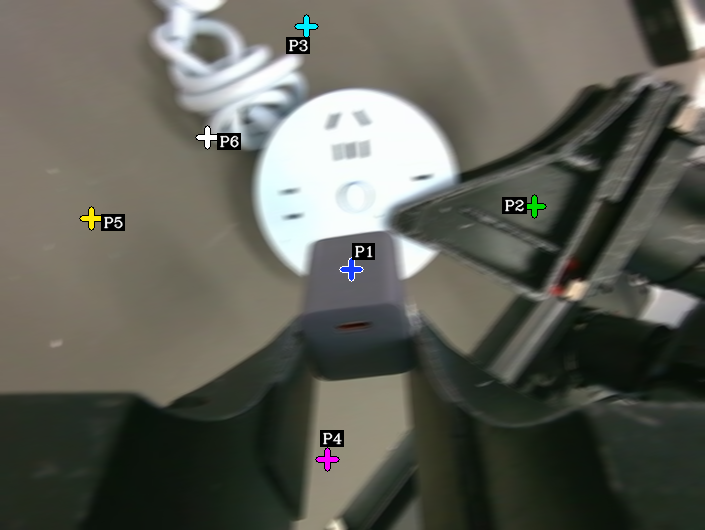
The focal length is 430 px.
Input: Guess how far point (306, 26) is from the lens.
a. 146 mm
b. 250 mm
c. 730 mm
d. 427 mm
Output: b. 250 mm
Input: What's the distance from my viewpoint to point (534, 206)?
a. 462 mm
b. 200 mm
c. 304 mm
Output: b. 200 mm
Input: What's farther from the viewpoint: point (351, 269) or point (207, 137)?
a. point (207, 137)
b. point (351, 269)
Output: a. point (207, 137)
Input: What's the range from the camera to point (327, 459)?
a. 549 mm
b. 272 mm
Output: b. 272 mm
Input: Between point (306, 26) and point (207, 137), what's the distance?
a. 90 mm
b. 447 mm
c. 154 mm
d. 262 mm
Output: a. 90 mm
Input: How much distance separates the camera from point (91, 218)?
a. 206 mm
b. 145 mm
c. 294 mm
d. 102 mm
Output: a. 206 mm
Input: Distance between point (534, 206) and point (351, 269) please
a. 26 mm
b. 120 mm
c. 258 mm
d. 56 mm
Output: b. 120 mm
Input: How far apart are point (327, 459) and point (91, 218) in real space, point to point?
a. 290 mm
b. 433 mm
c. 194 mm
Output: c. 194 mm
